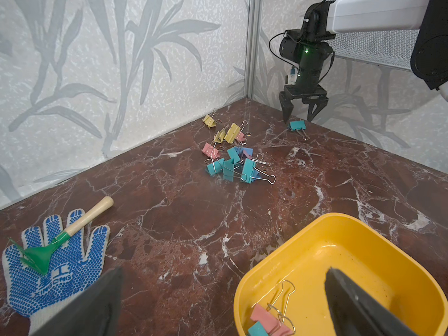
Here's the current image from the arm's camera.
(1) A gripper heading camera-left to come level with the teal clip at (261, 335) halts here. Which error is this, overshot or stopped short?
Solution: overshot
(2) Sliding the yellow storage box at (359, 268) straight sideways out of the frame, which way is the shorter trip, right or left?
Solution: right
